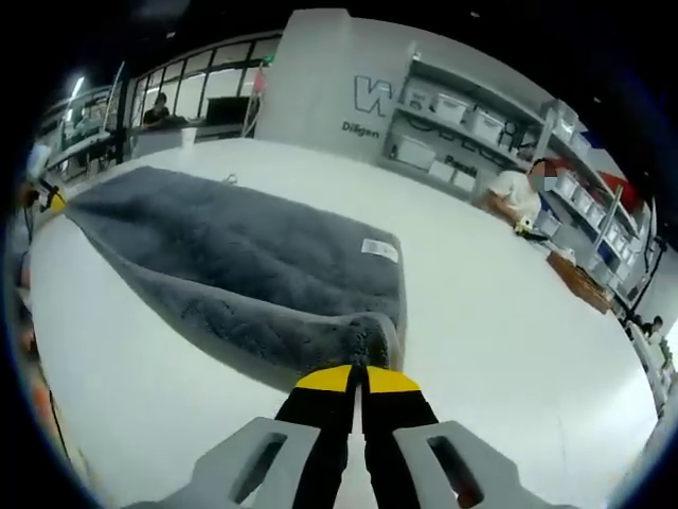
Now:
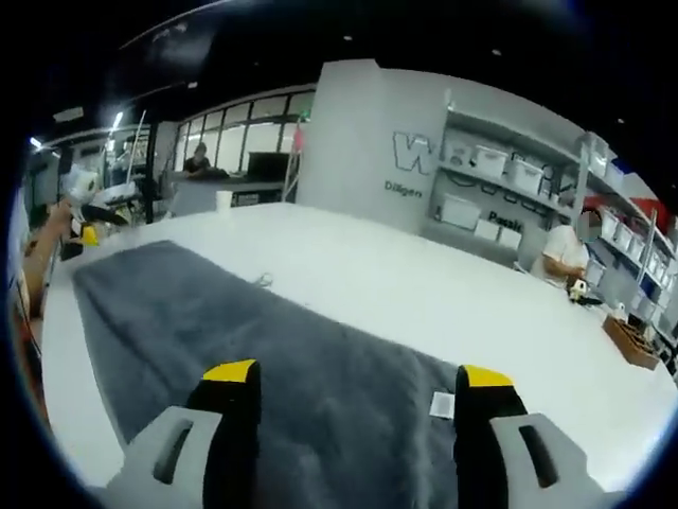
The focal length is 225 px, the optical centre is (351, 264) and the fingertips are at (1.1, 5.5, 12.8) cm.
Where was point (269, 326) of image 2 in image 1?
[236, 200]
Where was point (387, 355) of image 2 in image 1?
[327, 218]
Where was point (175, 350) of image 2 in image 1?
[167, 213]
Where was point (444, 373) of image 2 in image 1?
[373, 231]
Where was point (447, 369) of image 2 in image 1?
[376, 230]
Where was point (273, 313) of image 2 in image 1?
[239, 195]
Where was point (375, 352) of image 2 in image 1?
[317, 215]
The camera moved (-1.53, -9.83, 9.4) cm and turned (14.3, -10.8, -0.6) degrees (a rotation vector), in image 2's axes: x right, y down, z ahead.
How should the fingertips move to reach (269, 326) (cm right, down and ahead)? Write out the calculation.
Match in image 1: (236, 200)
Lens distortion: too large to triangulate
Estimated depth: about 26.9 cm
Right of the camera: about -10.5 cm
Down from the camera: about 8.0 cm
From the fingertips = (right, down, depth) - fingertips = (-10.5, 8.0, 26.9) - (1.1, 5.5, 12.8) = (-11.6, 2.5, 14.1) cm
Would the fingertips close on that exact spot? no
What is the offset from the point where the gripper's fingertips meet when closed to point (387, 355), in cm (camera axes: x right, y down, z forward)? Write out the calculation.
Match in image 1: (327, 218)
Lens distortion: too large to triangulate
Estimated depth: about 25.8 cm
Right of the camera: about 4.4 cm
Down from the camera: about 11.3 cm
From the fingertips = (right, down, depth) - fingertips = (4.4, 11.3, 25.8) - (1.1, 5.5, 12.8) = (3.3, 5.8, 13.0) cm
Would the fingertips close on that exact spot? no
